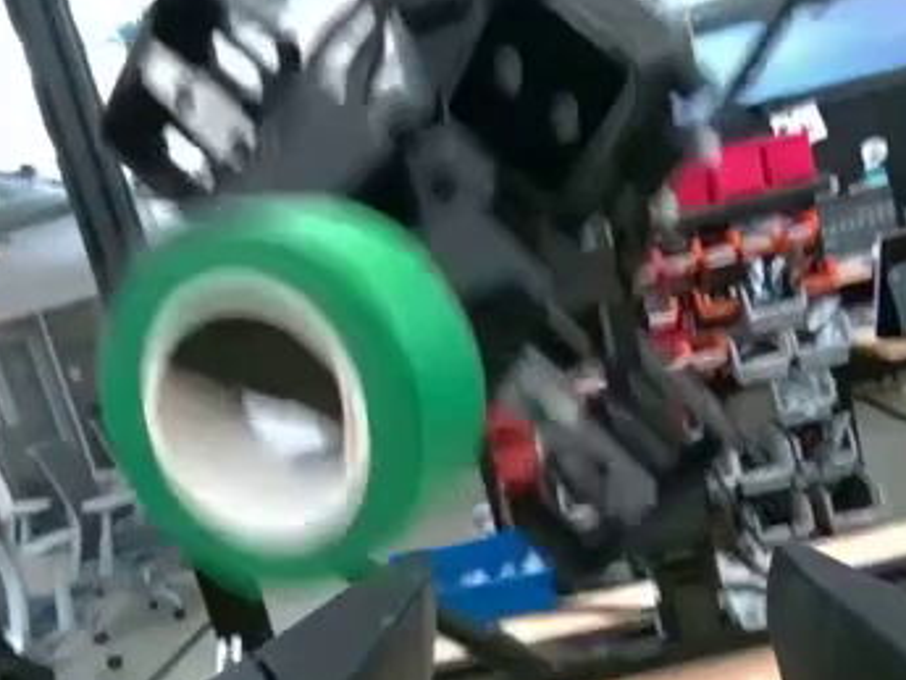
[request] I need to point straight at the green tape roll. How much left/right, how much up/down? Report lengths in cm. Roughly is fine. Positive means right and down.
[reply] -4, -3
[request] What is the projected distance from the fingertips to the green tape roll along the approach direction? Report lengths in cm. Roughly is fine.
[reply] 4
